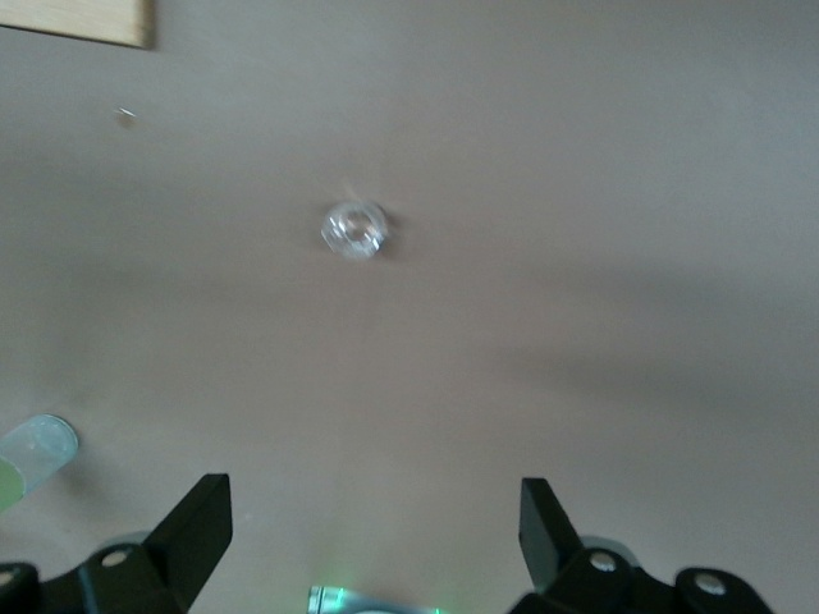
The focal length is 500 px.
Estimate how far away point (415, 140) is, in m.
0.466
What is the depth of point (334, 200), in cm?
49.4
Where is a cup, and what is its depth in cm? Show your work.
Pixel: (41, 444)
Endpoints: (9, 433), (44, 480)
Size in pixels = √((44 − 9)² + (480 − 433)²) = 59 px
Physical size ≈ 6.8 cm
Depth = focal length × physical size ÷ size in pixels = 500 × 6.8 ÷ 59 = 57.6 cm
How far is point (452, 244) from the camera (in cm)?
49.5
